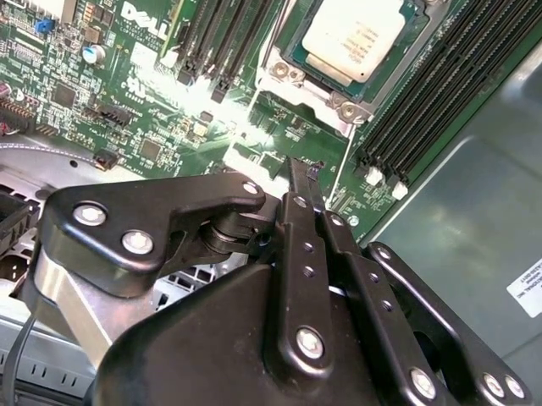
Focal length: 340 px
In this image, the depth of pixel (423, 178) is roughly 22.0 cm.
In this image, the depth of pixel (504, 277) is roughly 14.1 cm.
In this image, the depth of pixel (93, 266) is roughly 6.6 cm.
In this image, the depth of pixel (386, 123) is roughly 20.3 cm.
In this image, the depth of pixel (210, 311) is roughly 6.7 cm.
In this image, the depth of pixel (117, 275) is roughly 6.5 cm.
